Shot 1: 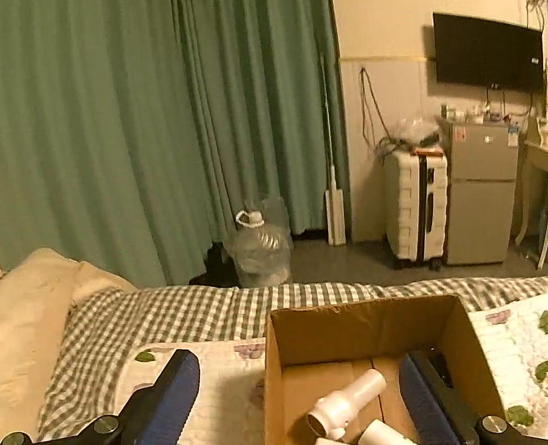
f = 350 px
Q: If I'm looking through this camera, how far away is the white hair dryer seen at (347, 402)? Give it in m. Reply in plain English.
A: The white hair dryer seen at (347, 402) is at a depth of 0.32 m.
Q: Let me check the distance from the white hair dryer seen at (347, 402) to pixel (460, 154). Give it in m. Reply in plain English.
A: The straight-line distance between the white hair dryer seen at (347, 402) and pixel (460, 154) is 1.58 m.
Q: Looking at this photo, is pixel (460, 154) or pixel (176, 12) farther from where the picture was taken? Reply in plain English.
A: Comparing pixel (176, 12) and pixel (460, 154), the more distant object is pixel (176, 12).
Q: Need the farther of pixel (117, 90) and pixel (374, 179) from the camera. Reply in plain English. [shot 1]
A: Between pixel (117, 90) and pixel (374, 179), the more distant from the lens is pixel (374, 179).
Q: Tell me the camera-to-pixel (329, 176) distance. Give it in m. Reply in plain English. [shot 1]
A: The distance from the camera to pixel (329, 176) is 2.18 m.
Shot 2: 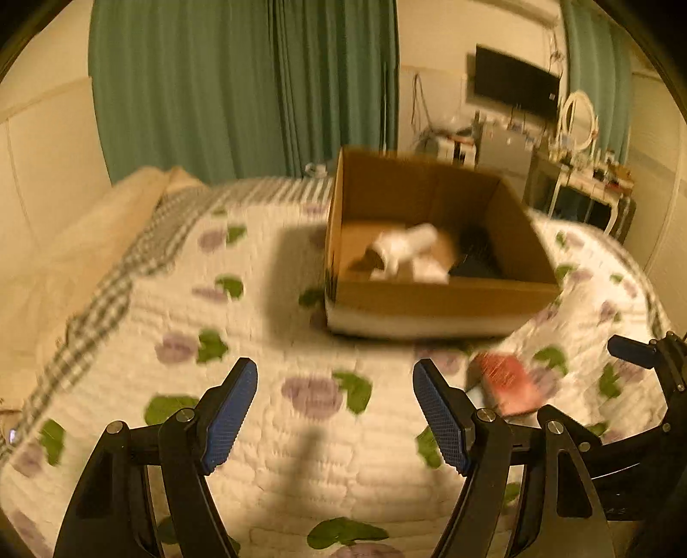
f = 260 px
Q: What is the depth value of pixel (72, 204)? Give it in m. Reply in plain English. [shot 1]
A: Pixel (72, 204) lies at roughly 1.11 m from the camera.
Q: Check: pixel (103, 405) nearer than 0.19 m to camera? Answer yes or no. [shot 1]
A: No
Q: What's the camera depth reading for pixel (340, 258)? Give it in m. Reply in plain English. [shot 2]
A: Pixel (340, 258) has a depth from the camera of 0.32 m.
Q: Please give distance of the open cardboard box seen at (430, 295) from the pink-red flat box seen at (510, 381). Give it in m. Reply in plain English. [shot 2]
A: The open cardboard box seen at (430, 295) and the pink-red flat box seen at (510, 381) are 0.12 m apart.
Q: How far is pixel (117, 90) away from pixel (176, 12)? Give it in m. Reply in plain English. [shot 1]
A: From pixel (117, 90) to pixel (176, 12) it is 0.88 m.
